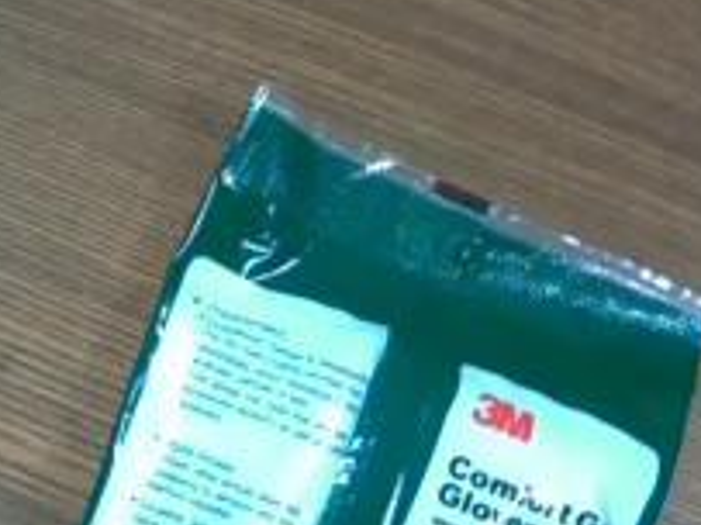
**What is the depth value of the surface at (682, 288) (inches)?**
Maybe 12.7 in.

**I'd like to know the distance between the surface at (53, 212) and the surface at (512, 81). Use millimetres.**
Roughly 129 mm.

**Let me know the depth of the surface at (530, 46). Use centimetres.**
Maybe 32.2 cm.

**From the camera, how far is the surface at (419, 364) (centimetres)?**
Close to 28.4 cm.

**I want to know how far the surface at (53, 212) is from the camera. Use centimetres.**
Maybe 27.4 cm.

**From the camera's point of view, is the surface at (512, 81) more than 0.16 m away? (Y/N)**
Y

